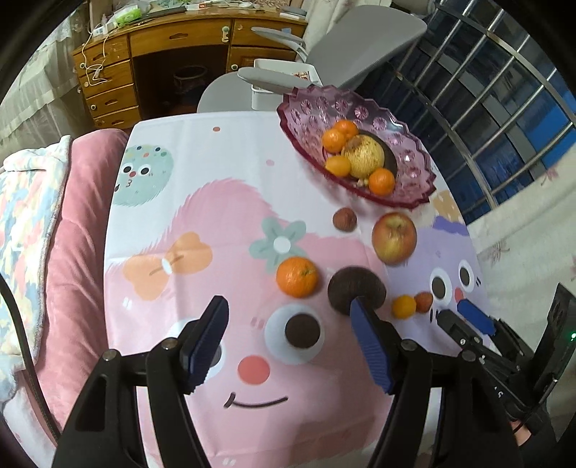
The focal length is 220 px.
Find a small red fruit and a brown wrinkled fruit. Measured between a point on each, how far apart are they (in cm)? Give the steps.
Small red fruit: at (424, 301), depth ≈ 25.5 cm
Brown wrinkled fruit: at (345, 219), depth ≈ 27.0 cm
Difference across the image ≈ 15.9 cm
Depth difference = 27.0 - 25.5 = 1.5 cm
Distance = √(difference across the image² + depth difference²) = √(15.9² + 1.5²) = 16.0 cm
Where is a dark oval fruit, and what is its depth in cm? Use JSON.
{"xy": [356, 288], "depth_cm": 21.0}
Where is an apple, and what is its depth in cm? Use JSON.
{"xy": [394, 238], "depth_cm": 24.7}
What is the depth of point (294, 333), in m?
0.229
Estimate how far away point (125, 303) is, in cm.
19.5
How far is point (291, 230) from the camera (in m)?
0.275
